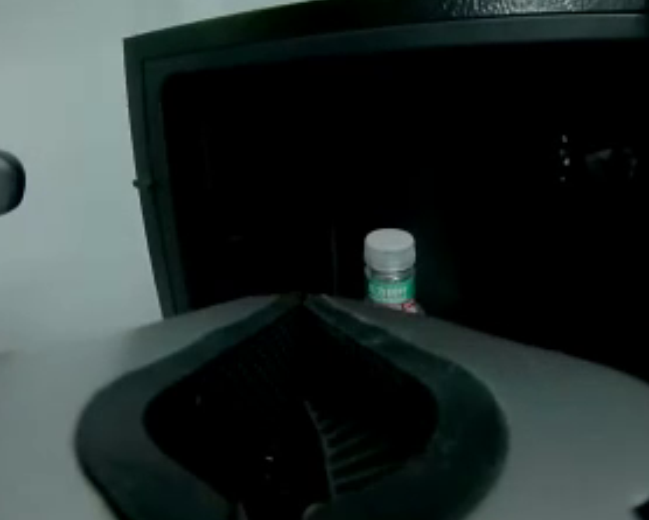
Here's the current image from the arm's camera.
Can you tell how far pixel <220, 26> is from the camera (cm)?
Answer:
Roughly 17.1 cm.
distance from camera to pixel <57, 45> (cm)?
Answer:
Roughly 40.5 cm.
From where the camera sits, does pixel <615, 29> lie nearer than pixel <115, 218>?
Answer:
Yes.
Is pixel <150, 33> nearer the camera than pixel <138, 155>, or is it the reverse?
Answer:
Pixel <150, 33>.
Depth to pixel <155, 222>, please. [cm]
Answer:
Roughly 25.5 cm.
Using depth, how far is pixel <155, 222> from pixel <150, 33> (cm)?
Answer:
Roughly 14.0 cm.
